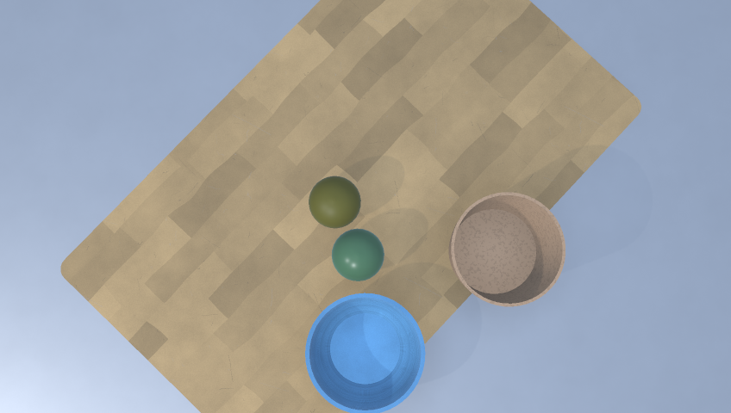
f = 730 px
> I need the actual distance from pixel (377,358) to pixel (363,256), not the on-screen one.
9 cm
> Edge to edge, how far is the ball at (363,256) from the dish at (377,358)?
1 cm
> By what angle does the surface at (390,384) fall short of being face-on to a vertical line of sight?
57 degrees
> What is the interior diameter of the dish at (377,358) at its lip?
9 cm
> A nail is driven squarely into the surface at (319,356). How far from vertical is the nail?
63 degrees
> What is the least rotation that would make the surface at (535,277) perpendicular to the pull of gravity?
84 degrees
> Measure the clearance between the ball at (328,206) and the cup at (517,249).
8 cm
